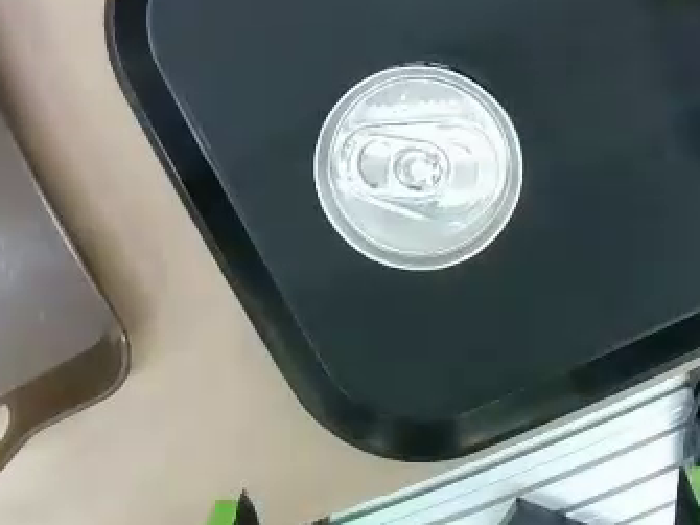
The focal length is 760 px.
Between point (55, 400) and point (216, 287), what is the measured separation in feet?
0.333

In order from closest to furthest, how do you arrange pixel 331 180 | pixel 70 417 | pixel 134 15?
pixel 331 180 → pixel 134 15 → pixel 70 417

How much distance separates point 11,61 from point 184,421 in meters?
0.186

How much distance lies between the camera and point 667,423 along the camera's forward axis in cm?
48.2

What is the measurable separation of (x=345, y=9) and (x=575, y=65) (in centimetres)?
9.2

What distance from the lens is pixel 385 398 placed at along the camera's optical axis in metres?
0.335

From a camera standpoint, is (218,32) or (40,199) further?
(40,199)

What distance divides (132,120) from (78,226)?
5.7cm

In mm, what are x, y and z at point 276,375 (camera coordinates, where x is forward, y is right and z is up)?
(340, -33, -51)

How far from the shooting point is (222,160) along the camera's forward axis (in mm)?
311

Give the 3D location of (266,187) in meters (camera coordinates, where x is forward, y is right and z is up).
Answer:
(0.312, -0.035, 0.031)

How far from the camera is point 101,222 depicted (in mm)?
328

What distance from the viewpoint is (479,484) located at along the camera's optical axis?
0.512 meters

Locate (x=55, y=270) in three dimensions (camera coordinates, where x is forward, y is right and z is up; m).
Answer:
(0.337, -0.138, -0.004)

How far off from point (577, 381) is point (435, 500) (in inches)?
9.46

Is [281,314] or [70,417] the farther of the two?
[70,417]

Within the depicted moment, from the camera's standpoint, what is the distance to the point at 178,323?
1.111ft

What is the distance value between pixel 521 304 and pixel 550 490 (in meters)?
0.254

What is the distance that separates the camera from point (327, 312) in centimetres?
32.5

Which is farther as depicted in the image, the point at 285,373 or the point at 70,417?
the point at 70,417

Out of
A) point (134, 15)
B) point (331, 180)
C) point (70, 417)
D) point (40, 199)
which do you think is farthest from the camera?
point (70, 417)

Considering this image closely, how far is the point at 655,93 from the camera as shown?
0.908ft

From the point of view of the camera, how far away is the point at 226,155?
0.309m
